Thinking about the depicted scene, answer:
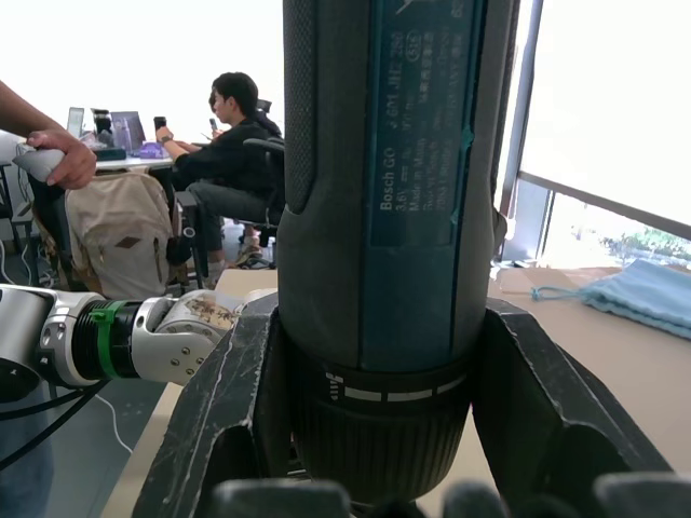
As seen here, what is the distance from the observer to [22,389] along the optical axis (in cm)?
29.3

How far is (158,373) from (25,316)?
0.101m

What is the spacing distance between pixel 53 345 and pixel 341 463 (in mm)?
301

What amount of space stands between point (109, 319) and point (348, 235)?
0.304m

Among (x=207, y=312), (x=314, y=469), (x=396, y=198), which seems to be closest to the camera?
(x=396, y=198)

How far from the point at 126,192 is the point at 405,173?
125.7 centimetres

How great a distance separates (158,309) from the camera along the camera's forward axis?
0.313 metres

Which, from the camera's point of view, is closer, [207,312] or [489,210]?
[489,210]

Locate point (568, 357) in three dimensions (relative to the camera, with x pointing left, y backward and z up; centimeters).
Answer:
(-3.5, -6.6, -1.6)

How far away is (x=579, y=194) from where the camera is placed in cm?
114.1

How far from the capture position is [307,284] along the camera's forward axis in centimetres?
6.8

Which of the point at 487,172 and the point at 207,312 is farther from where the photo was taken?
the point at 207,312

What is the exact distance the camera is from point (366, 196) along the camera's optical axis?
0.061 m

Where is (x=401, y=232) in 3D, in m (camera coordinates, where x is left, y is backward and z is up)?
(-0.008, -0.062, 0.003)

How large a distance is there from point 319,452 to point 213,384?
3.0cm

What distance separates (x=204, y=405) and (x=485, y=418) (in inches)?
2.02

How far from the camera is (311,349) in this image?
0.072 metres

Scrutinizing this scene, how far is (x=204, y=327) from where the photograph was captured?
0.295 meters

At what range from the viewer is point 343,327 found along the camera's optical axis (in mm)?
67

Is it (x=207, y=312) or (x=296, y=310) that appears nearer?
(x=296, y=310)

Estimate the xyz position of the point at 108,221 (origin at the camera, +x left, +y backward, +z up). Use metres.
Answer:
(0.631, -1.119, 0.090)

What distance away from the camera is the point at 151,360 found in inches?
11.72

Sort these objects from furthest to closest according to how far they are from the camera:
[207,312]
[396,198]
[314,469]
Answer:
[207,312], [314,469], [396,198]
